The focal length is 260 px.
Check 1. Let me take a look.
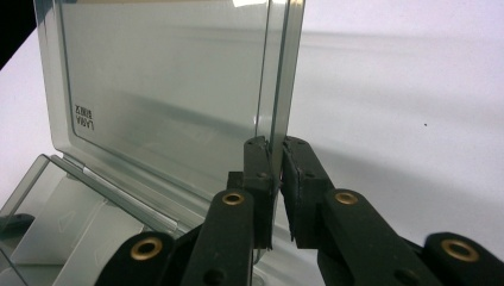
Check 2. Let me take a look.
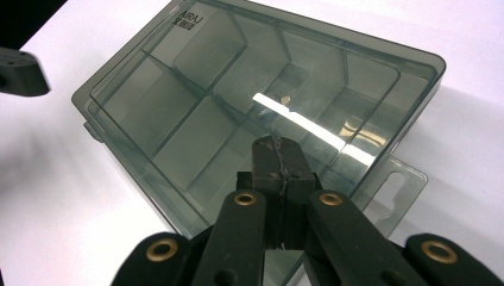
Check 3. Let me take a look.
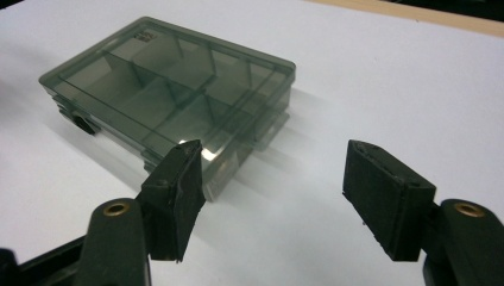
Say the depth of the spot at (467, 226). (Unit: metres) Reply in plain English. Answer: Its depth is about 0.060m.
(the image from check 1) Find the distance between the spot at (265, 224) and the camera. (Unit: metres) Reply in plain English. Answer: Looks like 0.077m.
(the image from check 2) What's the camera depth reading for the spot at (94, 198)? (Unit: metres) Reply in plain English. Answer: Looks like 0.218m.
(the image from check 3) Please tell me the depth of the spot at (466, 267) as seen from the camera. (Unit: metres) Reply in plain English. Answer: It's 0.051m away.
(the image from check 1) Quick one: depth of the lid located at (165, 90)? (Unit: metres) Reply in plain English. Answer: The camera is 0.156m from the lid located at (165, 90).
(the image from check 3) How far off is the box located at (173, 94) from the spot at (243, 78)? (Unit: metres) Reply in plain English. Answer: approx 0.070m
